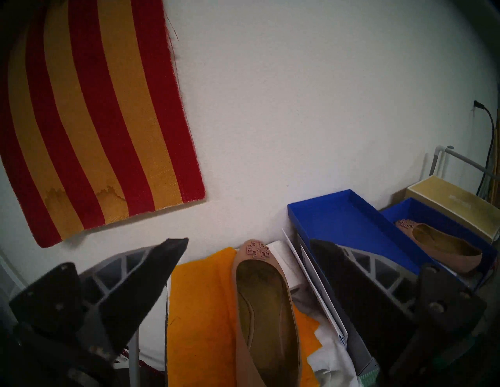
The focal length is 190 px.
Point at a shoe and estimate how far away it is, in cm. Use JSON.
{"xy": [268, 345], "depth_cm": 20.8}
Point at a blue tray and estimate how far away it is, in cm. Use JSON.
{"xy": [341, 218], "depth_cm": 42.6}
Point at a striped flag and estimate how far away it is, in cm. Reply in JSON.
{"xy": [98, 148], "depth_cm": 27.4}
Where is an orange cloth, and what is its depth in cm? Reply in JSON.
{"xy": [202, 313], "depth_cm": 25.1}
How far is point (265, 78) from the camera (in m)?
0.307
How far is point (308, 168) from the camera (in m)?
0.420
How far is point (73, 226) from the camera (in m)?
0.299
